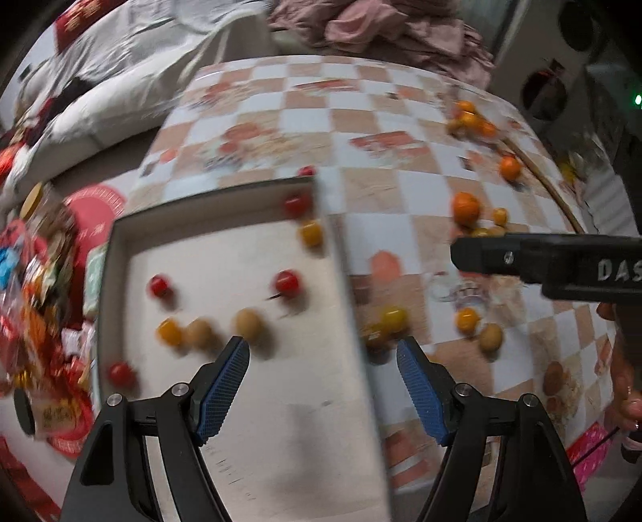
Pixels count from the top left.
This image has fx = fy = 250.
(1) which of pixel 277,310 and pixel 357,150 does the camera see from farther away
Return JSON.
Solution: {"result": "pixel 357,150"}
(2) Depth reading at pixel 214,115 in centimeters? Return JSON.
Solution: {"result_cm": 28.3}
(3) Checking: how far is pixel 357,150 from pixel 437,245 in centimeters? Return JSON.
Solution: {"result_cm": 14.3}
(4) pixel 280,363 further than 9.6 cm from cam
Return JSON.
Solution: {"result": true}
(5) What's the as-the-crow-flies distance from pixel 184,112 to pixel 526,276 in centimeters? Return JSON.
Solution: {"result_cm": 45.8}
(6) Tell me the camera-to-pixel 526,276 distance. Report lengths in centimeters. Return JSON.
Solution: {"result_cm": 7.8}
